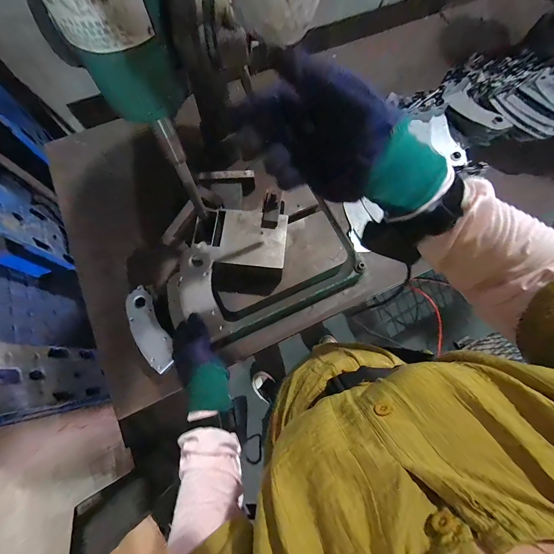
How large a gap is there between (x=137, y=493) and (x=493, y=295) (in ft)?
4.60

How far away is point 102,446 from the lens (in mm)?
944

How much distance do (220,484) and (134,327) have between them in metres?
0.34

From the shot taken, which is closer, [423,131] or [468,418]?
[468,418]

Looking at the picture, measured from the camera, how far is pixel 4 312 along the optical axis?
0.71 meters

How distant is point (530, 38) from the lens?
0.90 m

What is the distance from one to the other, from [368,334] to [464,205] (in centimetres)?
113.4

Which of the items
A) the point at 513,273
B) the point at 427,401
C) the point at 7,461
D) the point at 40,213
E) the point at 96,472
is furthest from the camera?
the point at 96,472

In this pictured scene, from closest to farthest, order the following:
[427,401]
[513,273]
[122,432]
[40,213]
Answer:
[427,401], [513,273], [40,213], [122,432]

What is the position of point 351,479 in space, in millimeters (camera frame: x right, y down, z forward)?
(53, 142, 191)

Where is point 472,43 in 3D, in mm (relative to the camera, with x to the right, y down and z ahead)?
(648, -772, 899)

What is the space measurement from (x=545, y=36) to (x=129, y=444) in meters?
2.05

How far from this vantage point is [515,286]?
0.925 feet

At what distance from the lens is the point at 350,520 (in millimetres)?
171

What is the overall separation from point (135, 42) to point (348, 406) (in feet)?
1.18

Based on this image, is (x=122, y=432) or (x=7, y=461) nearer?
(x=7, y=461)

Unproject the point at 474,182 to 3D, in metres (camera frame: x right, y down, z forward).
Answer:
(0.190, -0.090, 0.261)

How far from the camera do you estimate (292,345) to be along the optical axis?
1324 mm

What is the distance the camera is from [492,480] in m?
0.16

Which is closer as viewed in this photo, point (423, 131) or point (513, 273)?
point (513, 273)

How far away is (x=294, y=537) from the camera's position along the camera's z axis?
0.18m

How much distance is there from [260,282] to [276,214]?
0.475 ft

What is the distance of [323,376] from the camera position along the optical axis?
37.6cm
